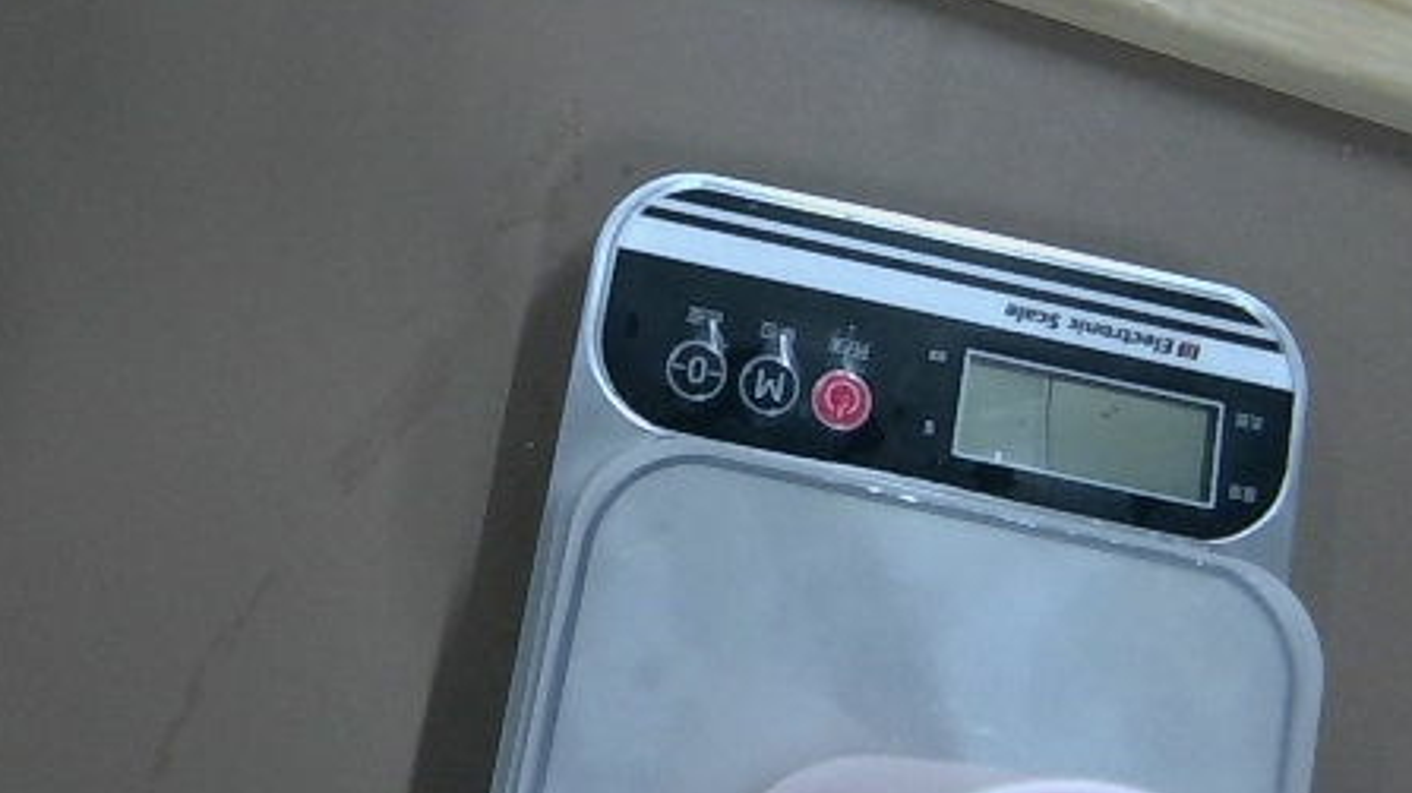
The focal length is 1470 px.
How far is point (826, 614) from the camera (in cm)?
26.1
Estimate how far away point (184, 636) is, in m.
0.28
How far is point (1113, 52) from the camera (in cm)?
32.6
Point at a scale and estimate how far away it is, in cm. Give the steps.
Position in the image: (908, 484)
Edges: (527, 600), (1312, 750)
Size in the image = sqrt((1312 - 527)^2 + (750 - 600)^2) = 799 px
Physical size ≈ 14.7 cm
Distance = focal length * physical size / size in the image = 1470 * 14.7 / 799 = 27.0 cm
